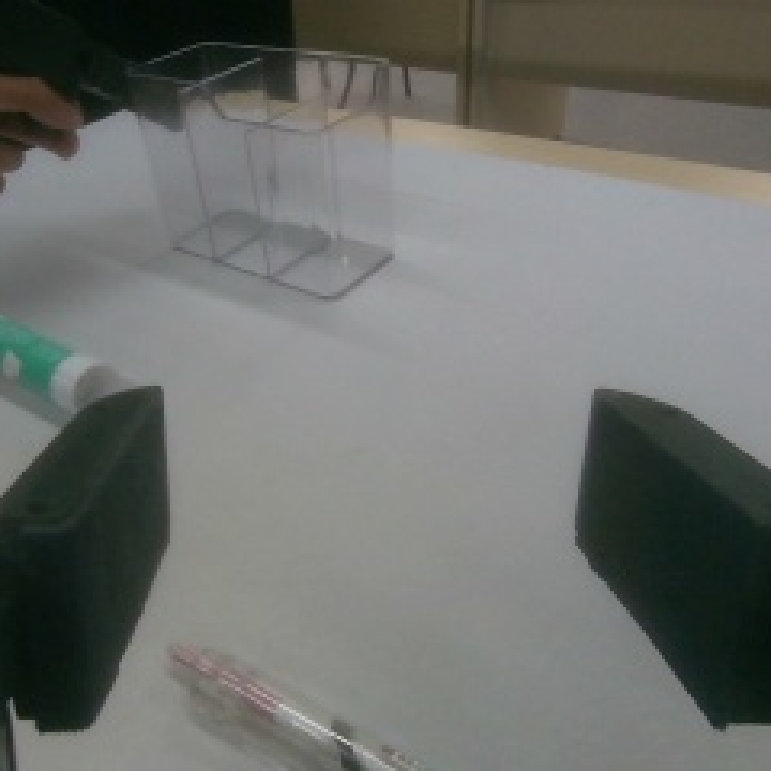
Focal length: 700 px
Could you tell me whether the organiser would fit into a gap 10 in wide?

yes

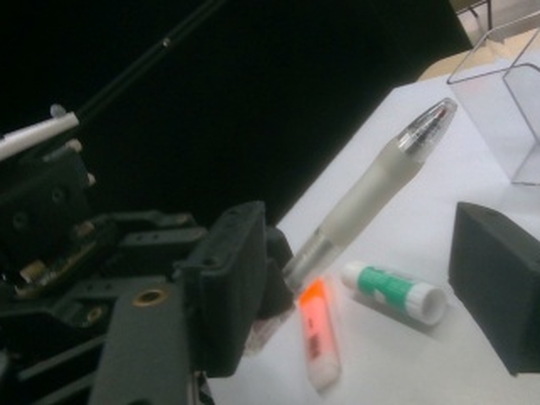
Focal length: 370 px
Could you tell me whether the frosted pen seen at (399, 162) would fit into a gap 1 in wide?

yes

